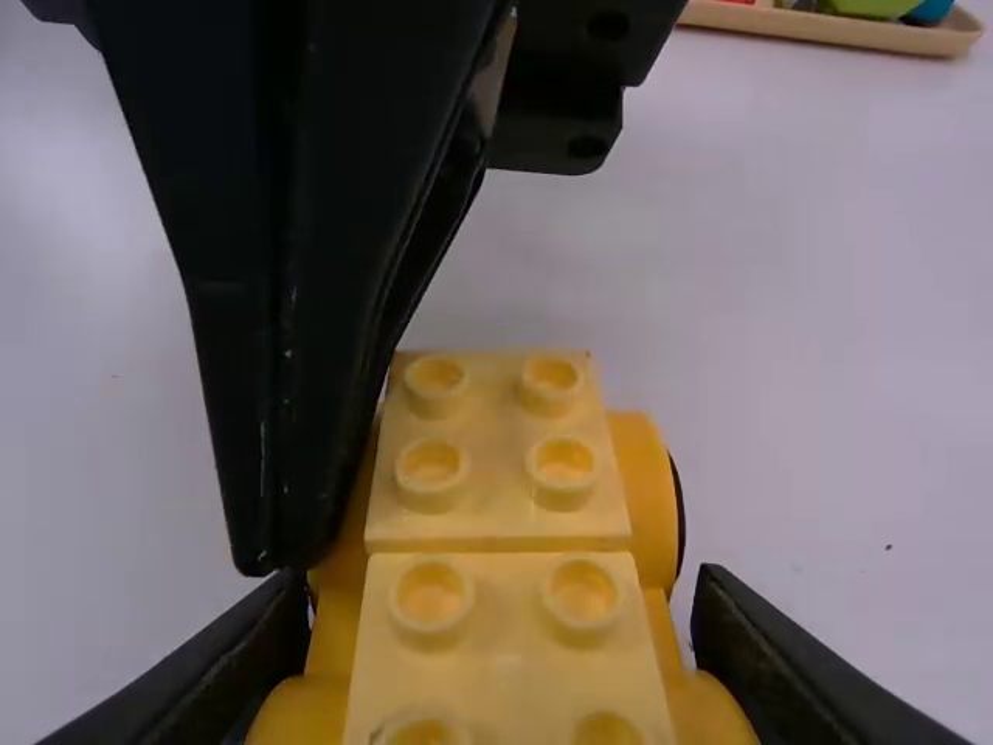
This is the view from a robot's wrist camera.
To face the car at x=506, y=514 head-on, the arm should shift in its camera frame up.
